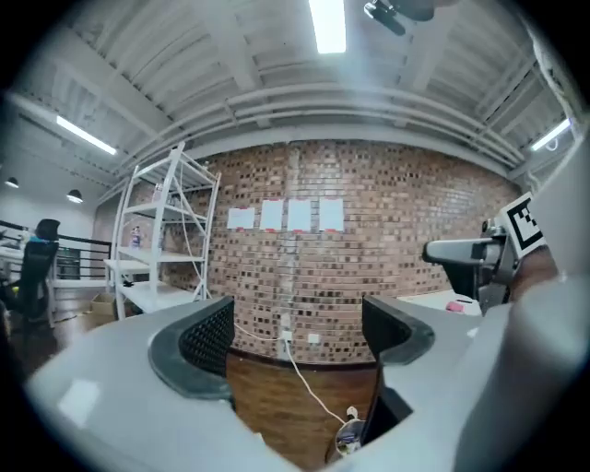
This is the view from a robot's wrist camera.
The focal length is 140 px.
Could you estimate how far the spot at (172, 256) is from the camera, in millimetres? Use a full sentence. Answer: In this image, the depth of the spot at (172, 256) is roughly 982 mm.
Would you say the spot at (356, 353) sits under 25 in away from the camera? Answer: nope
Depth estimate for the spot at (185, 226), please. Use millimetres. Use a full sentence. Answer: The spot at (185, 226) has a depth from the camera of 1463 mm.
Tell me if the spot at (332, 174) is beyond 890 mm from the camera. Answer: yep
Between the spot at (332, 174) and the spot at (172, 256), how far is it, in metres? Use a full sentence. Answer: The 3D distance between the spot at (172, 256) and the spot at (332, 174) comes to 1.671 m.
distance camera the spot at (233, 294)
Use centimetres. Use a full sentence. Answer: The camera is separated from the spot at (233, 294) by 122.9 cm.
